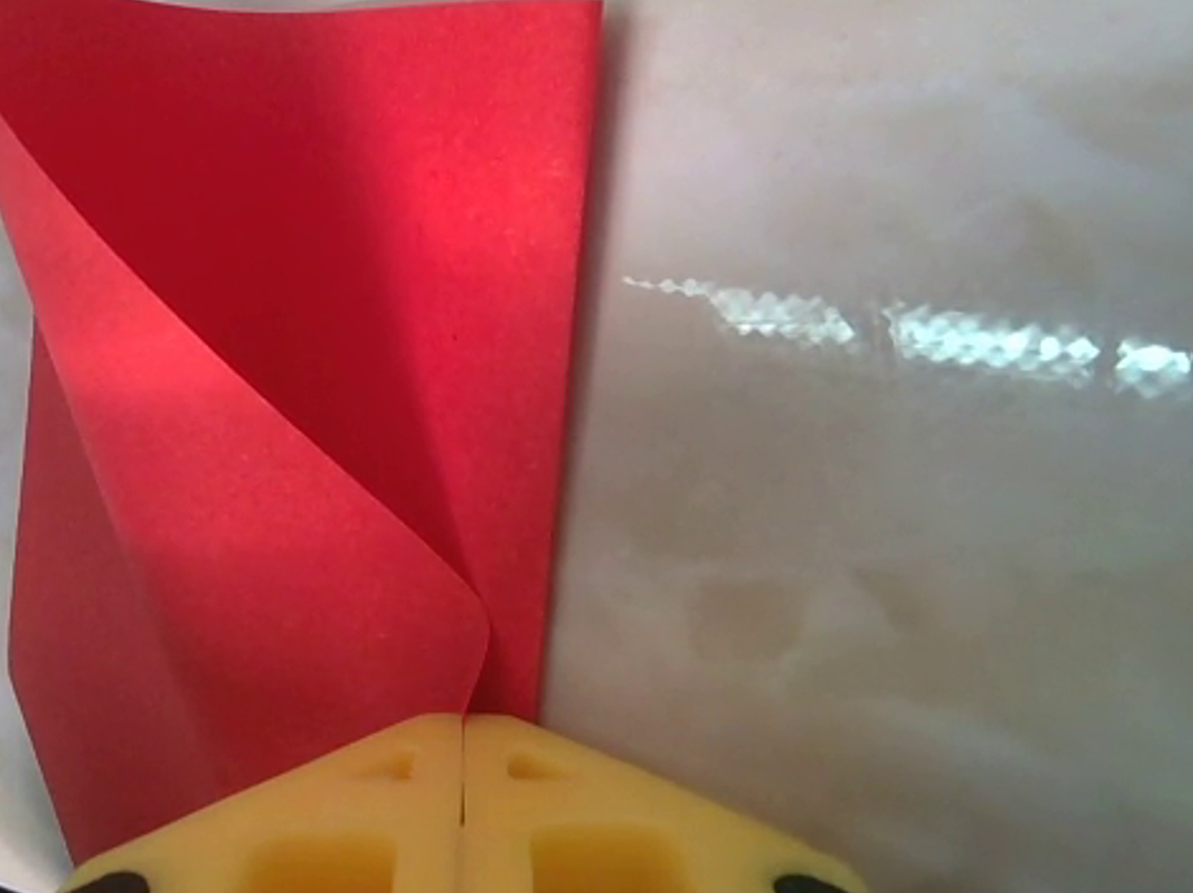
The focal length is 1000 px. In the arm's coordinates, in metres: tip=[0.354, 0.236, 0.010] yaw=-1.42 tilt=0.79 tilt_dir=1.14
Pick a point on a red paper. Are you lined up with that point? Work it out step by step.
Red paper: at (295, 227)
Where the gripper would land if it went straight down: (486, 756)
Gap right in the image ≈ -0.017 m
Gap up in the image ≈ 0.051 m
Image right, in the arm's axes = (cos(yaw), sin(yaw)) = (cos(-1.42), sin(-1.42)) = (0.150, -0.989)
Image up, in the arm's axes = (-sin(yaw), cos(yaw)) = (0.989, 0.150)
Move = gap right × image right + gap up × image up = -0.017 × (0.150, -0.989) + 0.051 × (0.989, 0.150) = (0.048, 0.024) m
Goal = tip + move = (0.354, 0.236) + (0.048, 0.024) = (0.402, 0.260) m
Length of the move = √(0.048² + 0.024²) = 0.054 m
Lined up (within 0.02 m)? 0.054 ≥ 0.02, so no
